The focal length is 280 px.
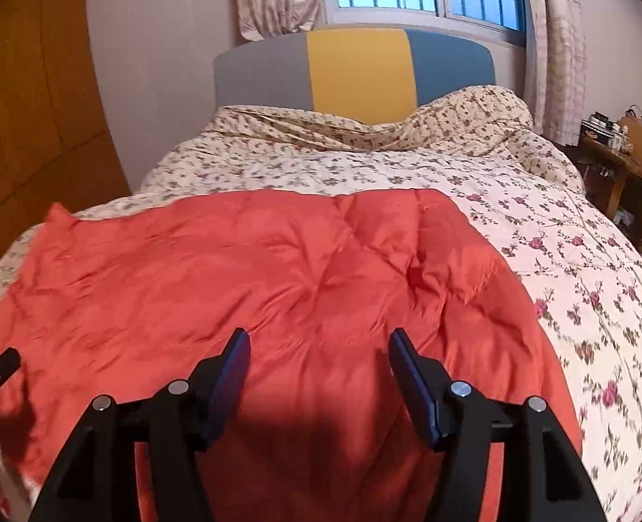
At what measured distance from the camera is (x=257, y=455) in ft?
0.294

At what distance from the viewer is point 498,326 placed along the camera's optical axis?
12.6cm

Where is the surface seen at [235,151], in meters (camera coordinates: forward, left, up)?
(0.870, 0.289, 0.375)

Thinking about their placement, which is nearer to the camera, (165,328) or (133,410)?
(133,410)

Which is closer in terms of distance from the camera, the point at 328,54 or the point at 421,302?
the point at 421,302

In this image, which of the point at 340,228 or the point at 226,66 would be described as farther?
the point at 226,66

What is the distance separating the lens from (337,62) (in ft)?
2.726

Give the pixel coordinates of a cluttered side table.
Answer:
(621, 152)

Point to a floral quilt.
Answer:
(590, 279)

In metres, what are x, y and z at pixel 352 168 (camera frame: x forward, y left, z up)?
(0.457, -0.054, 0.157)

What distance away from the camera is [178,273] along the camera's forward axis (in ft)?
0.502

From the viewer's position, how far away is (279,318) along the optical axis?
148 mm

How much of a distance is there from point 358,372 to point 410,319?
45 mm

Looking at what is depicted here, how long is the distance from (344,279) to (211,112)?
1.448 meters

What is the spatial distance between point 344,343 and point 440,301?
6.3cm

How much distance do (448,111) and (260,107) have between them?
2.279ft

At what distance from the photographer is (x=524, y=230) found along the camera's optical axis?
297mm

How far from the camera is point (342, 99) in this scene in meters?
0.885

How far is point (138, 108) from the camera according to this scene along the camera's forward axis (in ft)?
3.902
